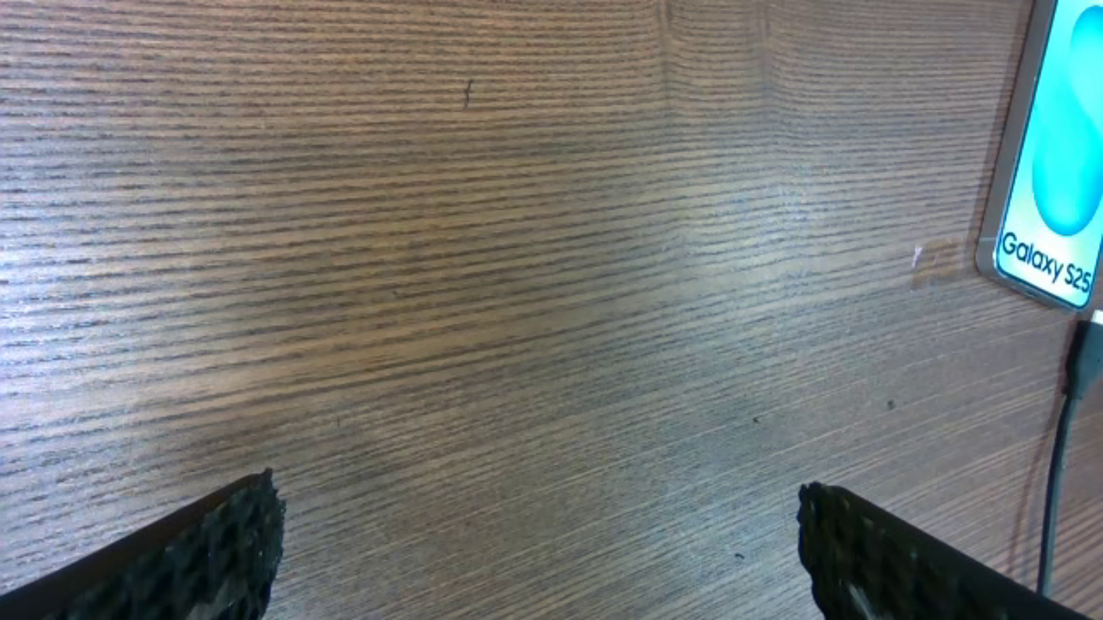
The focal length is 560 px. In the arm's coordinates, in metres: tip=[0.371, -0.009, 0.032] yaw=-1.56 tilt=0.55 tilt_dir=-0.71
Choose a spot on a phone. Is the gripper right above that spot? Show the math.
Phone: pixel (1040, 247)
Going straight down, the gripper lands at: (475, 437)
Offset right in the picture: about 0.231 m
Offset up in the picture: about 0.056 m
Picture right, in the arm's axes = (cos(yaw), sin(yaw)) = (cos(-1.56), sin(-1.56)) = (0.011, -1.000)
Picture up, in the arm's axes = (-sin(yaw), cos(yaw)) = (1.000, 0.011)
Move = offset right * picture right + offset up * picture up = 0.231 * (0.011, -1.000) + 0.056 * (1.000, 0.011) = (0.059, -0.230) m
Goal = tip + move = (0.371, -0.009) + (0.059, -0.230) = (0.430, -0.239) m
Distance to move = sqrt(0.059^2 + (-0.230)^2) = 0.237 m
Lined up (within 0.02 m)? 0.237 >= 0.02, so no
